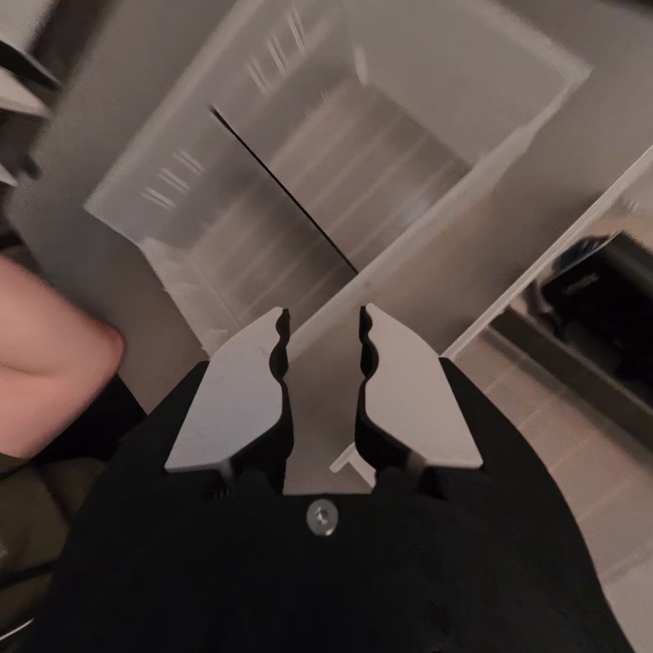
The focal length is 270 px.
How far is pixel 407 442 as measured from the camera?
0.067 metres

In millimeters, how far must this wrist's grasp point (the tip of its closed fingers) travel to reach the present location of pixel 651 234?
249

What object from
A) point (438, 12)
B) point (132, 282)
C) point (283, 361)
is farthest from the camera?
point (132, 282)

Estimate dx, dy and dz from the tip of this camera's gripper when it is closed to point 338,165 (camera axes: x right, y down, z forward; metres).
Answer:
(0.013, -0.155, 0.130)

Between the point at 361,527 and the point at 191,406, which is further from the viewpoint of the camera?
the point at 191,406

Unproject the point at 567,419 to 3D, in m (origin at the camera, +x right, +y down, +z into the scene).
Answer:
(0.183, 0.071, 0.208)

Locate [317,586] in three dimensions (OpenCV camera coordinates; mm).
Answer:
(-1, 40, 42)

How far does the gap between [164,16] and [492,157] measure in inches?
19.07

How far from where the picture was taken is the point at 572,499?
0.205 meters

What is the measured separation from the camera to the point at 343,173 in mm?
273

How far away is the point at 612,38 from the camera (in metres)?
0.211

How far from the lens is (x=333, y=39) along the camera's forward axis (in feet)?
0.824

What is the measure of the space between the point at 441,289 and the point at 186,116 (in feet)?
0.839

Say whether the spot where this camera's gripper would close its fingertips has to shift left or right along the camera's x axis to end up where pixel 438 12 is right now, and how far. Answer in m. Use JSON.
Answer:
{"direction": "right", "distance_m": 0.071}

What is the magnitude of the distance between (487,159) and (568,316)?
0.422 feet

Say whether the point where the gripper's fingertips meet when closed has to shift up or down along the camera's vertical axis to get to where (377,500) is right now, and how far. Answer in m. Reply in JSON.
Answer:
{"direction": "down", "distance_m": 0.041}

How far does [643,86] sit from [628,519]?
0.316 m

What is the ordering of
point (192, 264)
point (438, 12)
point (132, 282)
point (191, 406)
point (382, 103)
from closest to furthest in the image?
point (191, 406), point (438, 12), point (382, 103), point (192, 264), point (132, 282)

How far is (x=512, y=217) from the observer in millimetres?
226

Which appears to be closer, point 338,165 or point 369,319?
point 369,319

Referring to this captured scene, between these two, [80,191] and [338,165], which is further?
[80,191]

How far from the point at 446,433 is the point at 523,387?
0.643 ft

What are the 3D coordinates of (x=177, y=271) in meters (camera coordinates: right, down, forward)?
(-0.159, -0.059, 0.292)

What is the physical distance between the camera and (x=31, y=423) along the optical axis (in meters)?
0.294

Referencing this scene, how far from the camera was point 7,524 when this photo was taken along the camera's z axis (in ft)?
0.895

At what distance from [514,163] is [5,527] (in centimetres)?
58.1

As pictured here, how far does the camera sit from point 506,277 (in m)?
0.225
